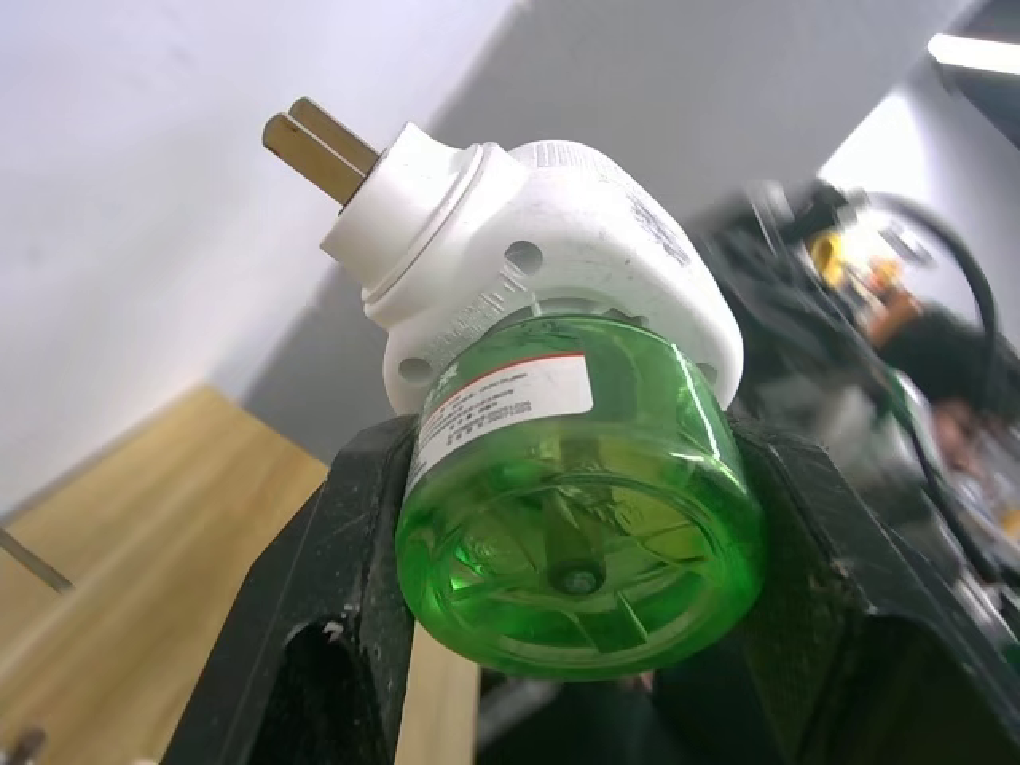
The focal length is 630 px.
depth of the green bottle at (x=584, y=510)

6.6 centimeters

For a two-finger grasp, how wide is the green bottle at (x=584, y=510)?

3.8 centimeters

